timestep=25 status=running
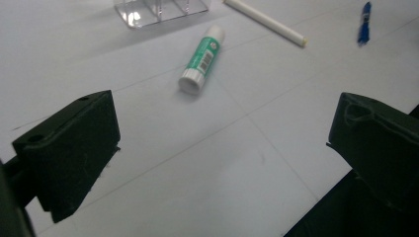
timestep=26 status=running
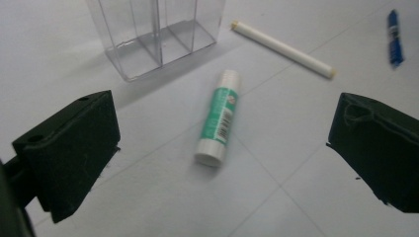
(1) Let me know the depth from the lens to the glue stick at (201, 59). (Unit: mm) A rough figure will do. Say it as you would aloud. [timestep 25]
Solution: two hundred thirty-two millimetres
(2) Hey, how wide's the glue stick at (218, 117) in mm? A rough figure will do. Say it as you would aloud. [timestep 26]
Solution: twenty-two millimetres
